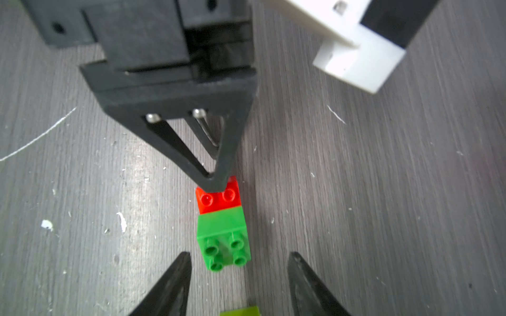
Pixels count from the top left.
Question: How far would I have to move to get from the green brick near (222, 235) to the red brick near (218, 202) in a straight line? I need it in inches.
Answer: 0.9 in

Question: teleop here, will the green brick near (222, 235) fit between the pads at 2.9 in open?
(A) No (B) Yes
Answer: B

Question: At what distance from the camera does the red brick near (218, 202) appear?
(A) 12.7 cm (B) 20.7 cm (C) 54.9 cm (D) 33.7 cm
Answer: A

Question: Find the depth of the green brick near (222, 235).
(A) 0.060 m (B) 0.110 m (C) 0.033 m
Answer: B

